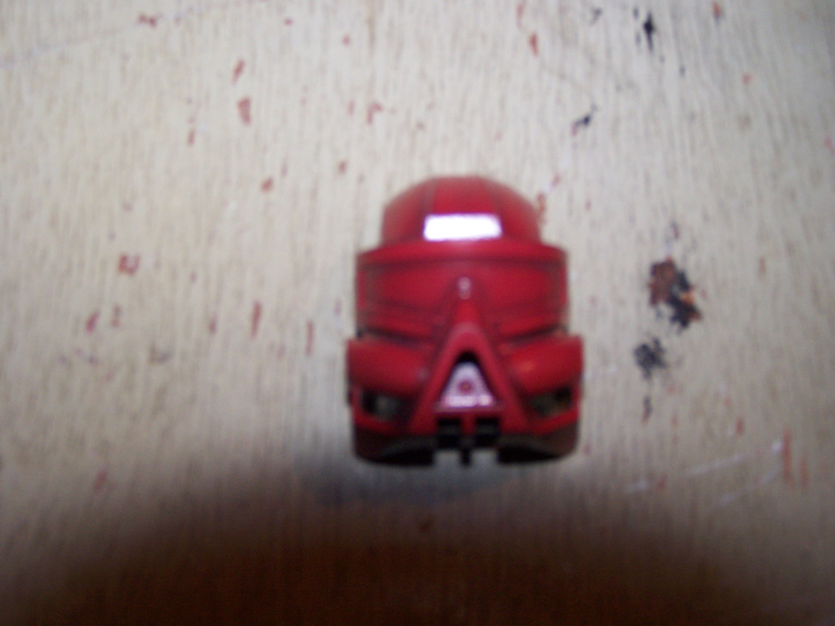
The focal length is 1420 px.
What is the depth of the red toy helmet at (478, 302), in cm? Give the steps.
Endpoints: (463, 176), (463, 463)
Physical size ≈ 3.4 cm
Size in pixels = 463 − 176 = 287 px
Distance = focal length × physical size / size in pixels = 1420 × 3.4 / 287 = 16.8 cm
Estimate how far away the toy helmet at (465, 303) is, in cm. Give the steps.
Endpoints: (465, 177), (465, 463)
Physical size ≈ 3.4 cm
Size in pixels = 463 − 177 = 286 px
Distance = focal length × physical size / size in pixels = 1420 × 3.4 / 286 = 16.9 cm
